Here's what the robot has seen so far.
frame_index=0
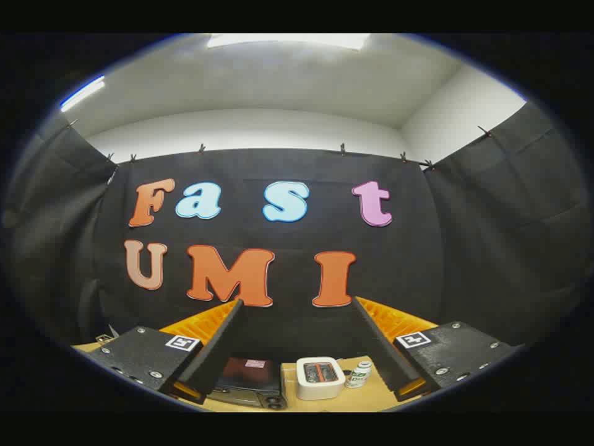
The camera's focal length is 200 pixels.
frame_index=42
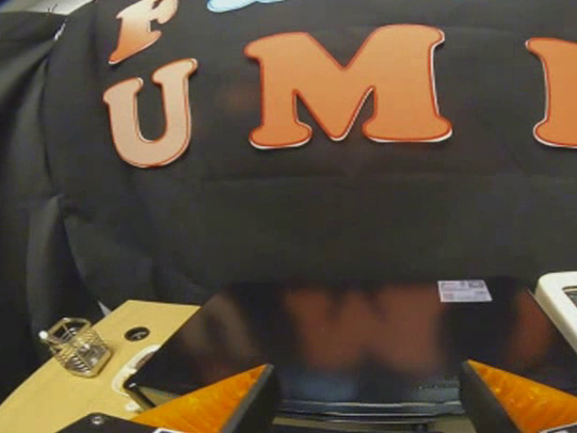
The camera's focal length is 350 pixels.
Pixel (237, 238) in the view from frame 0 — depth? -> 0.755 meters.
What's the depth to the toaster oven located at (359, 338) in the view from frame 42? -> 0.287 meters.
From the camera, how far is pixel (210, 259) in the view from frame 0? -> 0.717 meters.
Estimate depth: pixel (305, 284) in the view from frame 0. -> 0.708 meters.
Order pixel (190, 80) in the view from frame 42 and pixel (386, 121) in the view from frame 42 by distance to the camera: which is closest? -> Pixel (386, 121) in the view from frame 42.
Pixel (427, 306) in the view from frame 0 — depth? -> 0.702 meters.
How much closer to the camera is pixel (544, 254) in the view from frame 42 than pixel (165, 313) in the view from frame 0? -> 0.146 meters.
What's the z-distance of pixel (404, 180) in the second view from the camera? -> 0.548 meters.
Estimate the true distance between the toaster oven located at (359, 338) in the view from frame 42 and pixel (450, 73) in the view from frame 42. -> 0.460 meters.
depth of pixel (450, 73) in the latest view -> 0.460 meters.
